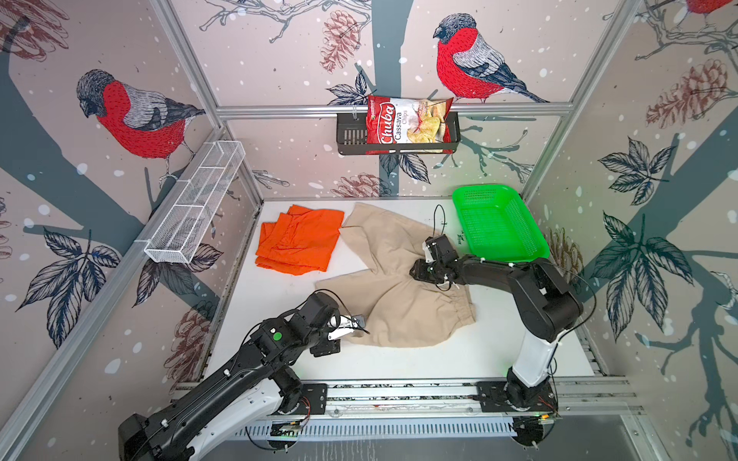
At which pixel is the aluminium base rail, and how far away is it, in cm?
(575, 395), 76.4 cm
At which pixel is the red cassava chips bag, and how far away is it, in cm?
(394, 125), 89.6 cm
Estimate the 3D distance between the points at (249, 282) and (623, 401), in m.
1.173
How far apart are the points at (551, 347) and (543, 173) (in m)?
0.810
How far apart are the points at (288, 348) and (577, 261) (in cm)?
96.3
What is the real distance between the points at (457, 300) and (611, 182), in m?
0.555
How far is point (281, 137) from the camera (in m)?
1.045
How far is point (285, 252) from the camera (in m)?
1.000
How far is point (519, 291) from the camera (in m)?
0.513
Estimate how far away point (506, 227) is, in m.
1.132
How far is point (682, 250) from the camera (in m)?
0.620
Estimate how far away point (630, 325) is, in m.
0.765
